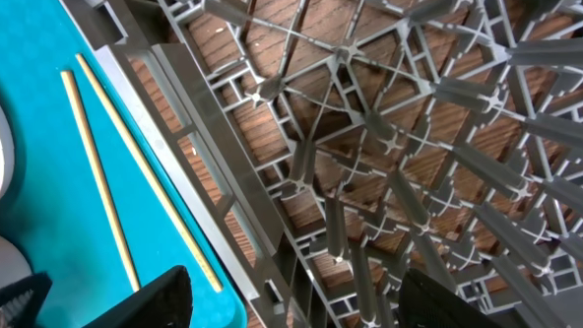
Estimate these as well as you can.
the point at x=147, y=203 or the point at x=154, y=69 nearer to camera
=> the point at x=154, y=69
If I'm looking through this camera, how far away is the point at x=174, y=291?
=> roughly 8.3 centimetres
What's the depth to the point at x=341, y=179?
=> roughly 26.2 centimetres
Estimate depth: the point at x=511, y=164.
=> roughly 23.4 centimetres
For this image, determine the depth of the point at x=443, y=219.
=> roughly 26.9 centimetres
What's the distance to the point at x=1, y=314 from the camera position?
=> roughly 24.4 centimetres
